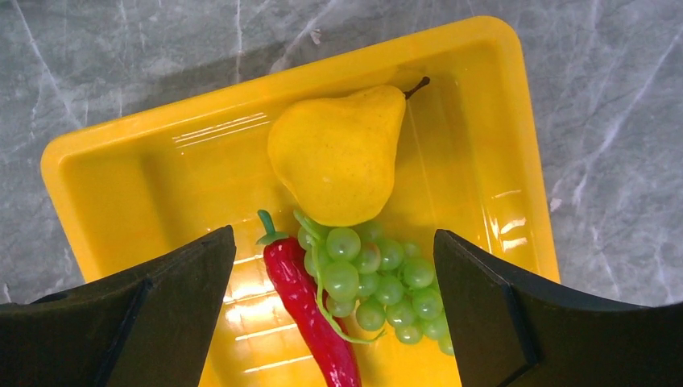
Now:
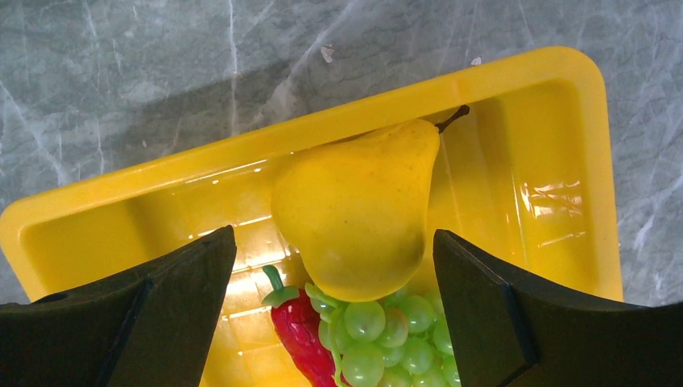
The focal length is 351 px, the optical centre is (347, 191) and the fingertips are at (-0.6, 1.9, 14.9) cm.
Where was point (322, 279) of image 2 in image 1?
[309, 206]
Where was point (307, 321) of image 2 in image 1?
[295, 259]
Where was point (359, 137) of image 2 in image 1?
[340, 96]
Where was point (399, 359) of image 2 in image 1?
[373, 288]
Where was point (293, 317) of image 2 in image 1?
[283, 256]
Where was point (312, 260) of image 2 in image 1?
[300, 190]
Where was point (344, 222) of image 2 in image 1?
[327, 157]
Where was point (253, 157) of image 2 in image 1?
[251, 108]
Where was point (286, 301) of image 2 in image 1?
[277, 239]
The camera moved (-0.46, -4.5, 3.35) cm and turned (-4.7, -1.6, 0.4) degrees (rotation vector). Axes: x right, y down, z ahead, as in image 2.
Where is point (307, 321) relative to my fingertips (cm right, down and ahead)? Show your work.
Match in image 1: (295, 259)
Lens distortion: small
With the camera's turn undone = (295, 259) rotated by (4.7, 1.6, -0.4) degrees = (306, 230)
Disparity in y = 230 − 321 = -91 px
Pixels from centre = 230 − 191 = 39 px
Depth = (focal length × move down − pixels from centre × move ahead) / disparity = (351 × (-4.5) − 39 × 3.35) / (-91) = (-1579.5 − 130.65) / (-91) = -1710.15 / (-91) = 18.8 cm
Right of the camera = (x − centre x) × depth / focal length = (307 − 347) × 18.8 / 351 = -2.1 cm
Down from the camera = (y − centre y) × depth / focal length = (321 − 191) × 18.8 / 351 = 7.0 cm
Offset = (right, down, depth) − fingertips = (-2.1, 7.0, 18.8) − (-0.6, 1.9, 14.9) = (-1.5, 5.1, 3.9) cm
Is that point where the fingertips would close? no
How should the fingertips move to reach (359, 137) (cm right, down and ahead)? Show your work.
Match in image 1: (340, 96)
Lens distortion: small
With the camera's turn undone = (340, 96) rotated by (4.7, 1.6, -0.4) degrees = (349, 64)
Disparity in y = 64 − 137 = -73 px
Pixels from centre = 64 − 191 = -127 px
Depth = (focal length × move down − pixels from centre × move ahead) / disparity = (351 × (-4.5) − (-127) × 3.35) / (-73) = (-1579.5 − (-425.45)) / (-73) = -1154.05 / (-73) = 15.8 cm
Right of the camera = (x − centre x) × depth / focal length = (359 − 347) × 15.8 / 351 = 0.5 cm
Down from the camera = (y − centre y) × depth / focal length = (137 − 191) × 15.8 / 351 = -2.4 cm
Offset = (right, down, depth) − fingertips = (0.5, -2.4, 15.8) − (-0.6, 1.9, 14.9) = (1.1, -4.3, 0.9) cm
Is that point where the fingertips would close? no
